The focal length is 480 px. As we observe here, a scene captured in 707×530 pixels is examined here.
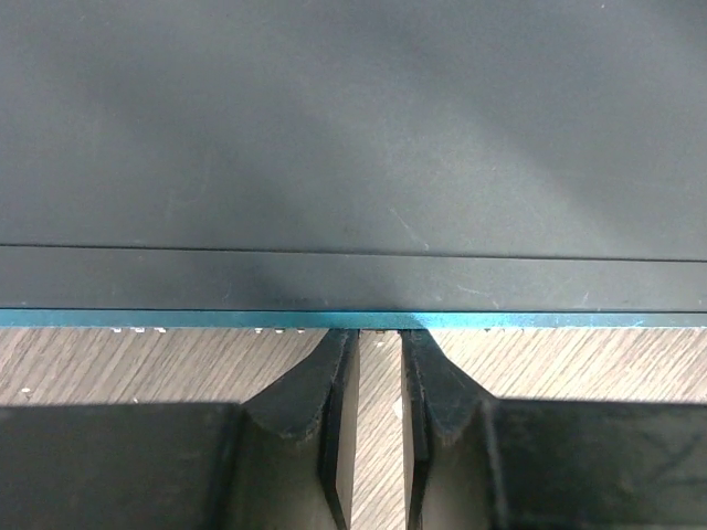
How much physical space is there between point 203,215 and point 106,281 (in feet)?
0.096

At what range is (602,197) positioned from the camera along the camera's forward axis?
0.123 m

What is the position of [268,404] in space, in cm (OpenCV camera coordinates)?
(-1.4, 2.3, 7.9)

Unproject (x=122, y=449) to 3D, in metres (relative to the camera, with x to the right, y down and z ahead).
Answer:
(-0.015, 0.012, 0.033)

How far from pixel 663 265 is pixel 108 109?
0.149 meters

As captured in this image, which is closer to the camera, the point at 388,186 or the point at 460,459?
the point at 460,459

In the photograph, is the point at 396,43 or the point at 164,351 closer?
the point at 396,43

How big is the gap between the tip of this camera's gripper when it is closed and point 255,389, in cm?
5.6

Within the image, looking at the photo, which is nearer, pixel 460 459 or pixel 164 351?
pixel 460 459

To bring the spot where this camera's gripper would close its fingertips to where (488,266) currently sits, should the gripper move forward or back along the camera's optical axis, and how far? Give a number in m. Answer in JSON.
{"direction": "back", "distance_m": 0.024}

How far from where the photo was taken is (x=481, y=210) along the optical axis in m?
0.122

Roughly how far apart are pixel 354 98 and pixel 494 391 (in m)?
0.124

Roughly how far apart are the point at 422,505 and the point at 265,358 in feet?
0.392

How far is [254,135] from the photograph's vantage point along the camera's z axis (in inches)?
4.58

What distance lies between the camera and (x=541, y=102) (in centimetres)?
11.7

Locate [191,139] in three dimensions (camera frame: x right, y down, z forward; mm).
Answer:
(-38, -30, 116)

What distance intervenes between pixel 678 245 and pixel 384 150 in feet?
0.285

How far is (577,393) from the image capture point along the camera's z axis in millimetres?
184

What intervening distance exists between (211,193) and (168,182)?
1.0 cm

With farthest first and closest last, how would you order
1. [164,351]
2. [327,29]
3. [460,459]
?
[164,351] > [327,29] > [460,459]

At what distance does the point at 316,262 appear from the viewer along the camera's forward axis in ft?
0.405

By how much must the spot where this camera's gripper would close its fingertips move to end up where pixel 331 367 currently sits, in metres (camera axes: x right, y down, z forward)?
(-0.012, 0.002, -0.051)

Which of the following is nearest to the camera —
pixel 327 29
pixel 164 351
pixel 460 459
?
pixel 460 459

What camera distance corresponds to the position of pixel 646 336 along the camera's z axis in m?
0.181

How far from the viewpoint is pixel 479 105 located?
11.6 centimetres

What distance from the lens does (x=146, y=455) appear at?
3.3 centimetres

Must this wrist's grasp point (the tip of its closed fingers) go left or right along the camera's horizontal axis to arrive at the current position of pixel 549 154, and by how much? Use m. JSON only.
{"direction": "right", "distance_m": 0.043}
